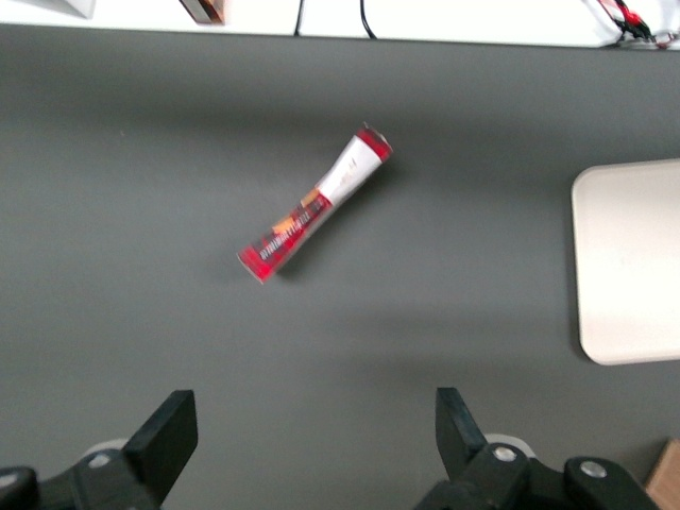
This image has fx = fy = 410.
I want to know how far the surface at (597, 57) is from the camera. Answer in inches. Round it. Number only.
22

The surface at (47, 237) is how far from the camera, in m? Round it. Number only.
0.57

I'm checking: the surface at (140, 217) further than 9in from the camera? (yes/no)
Yes.

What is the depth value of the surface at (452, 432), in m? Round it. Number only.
0.12

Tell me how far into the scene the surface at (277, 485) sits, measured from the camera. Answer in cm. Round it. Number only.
58

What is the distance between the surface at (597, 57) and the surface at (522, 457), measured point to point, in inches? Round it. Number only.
25

